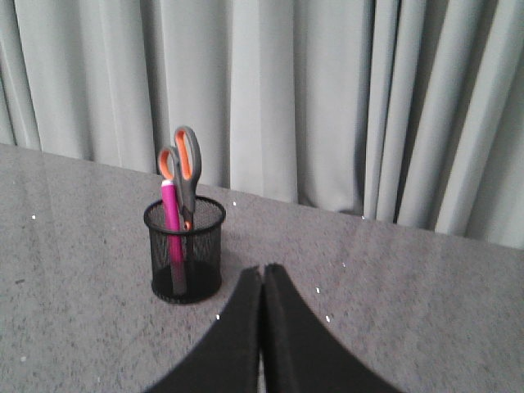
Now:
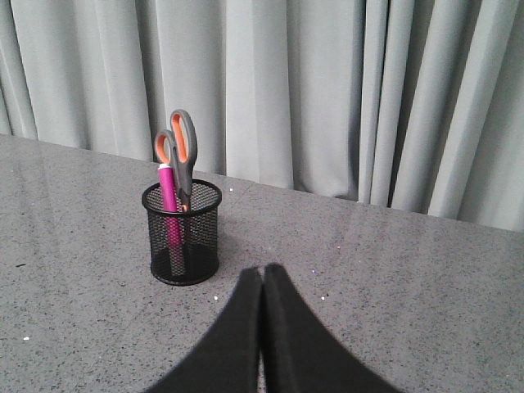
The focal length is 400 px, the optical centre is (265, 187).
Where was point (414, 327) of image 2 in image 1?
[421, 350]
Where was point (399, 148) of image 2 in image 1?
[405, 163]
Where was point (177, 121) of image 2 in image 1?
[181, 137]
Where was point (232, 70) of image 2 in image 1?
[236, 83]
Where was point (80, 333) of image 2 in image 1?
[79, 353]
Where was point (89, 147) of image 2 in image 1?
[92, 155]
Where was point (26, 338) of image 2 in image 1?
[23, 358]
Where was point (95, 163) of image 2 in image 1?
[98, 175]
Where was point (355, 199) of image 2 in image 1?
[361, 214]
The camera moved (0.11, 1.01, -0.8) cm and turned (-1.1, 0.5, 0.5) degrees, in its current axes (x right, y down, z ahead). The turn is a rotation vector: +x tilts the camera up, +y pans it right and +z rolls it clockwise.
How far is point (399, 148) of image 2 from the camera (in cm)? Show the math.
Match in image 1: (405, 163)
Lens distortion: small
Corrected for the turn = (405, 163) rotated by (1.1, -0.5, -0.5) degrees = (401, 154)
Shift in y = 154 − 148 = 6 px, too small to triangulate
Depth by eye ≈ 67.5 cm
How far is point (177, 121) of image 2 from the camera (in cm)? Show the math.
Match in image 1: (181, 137)
Lens distortion: small
Corrected for the turn = (181, 137) rotated by (1.1, -0.5, -0.5) degrees = (177, 130)
Shift in y = 130 − 121 = 9 px, too small to triangulate
Depth by eye ≈ 47.0 cm
